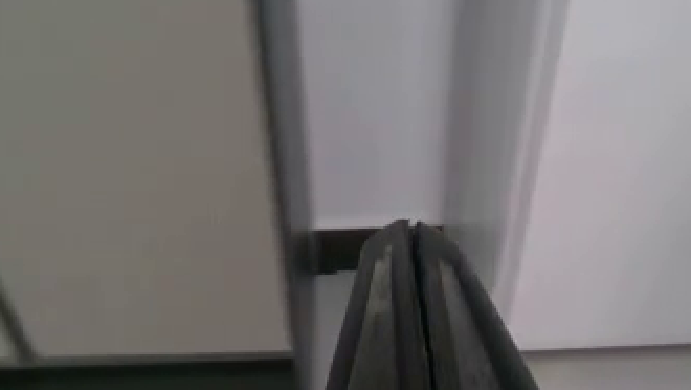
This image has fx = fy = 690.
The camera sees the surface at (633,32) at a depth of 37.0 cm.
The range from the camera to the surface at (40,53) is 37.4 cm.
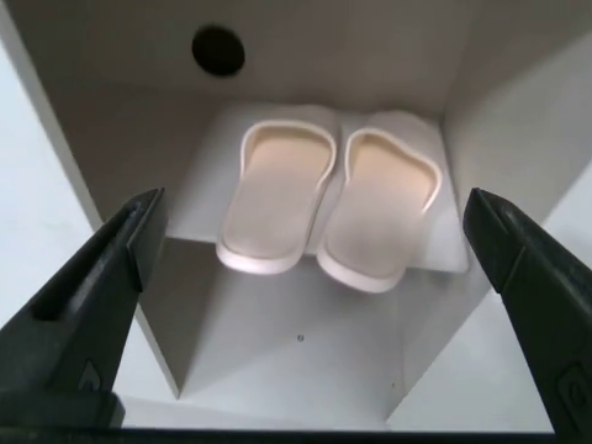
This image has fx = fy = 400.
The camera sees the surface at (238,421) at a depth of 42.2 cm.
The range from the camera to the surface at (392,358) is 45.5 cm.
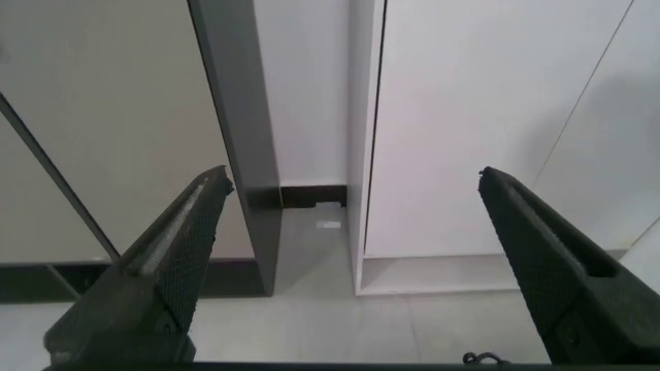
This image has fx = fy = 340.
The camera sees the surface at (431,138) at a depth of 35.6 cm.
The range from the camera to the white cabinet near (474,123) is 34.4 cm.
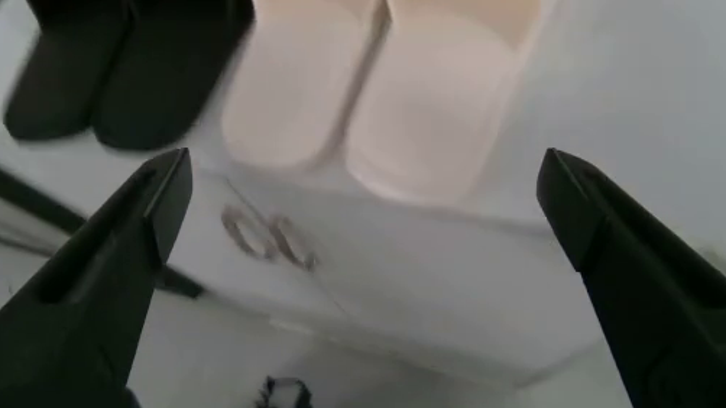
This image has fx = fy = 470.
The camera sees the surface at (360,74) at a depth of 34.3 cm.
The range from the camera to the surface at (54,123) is 35.1 cm.
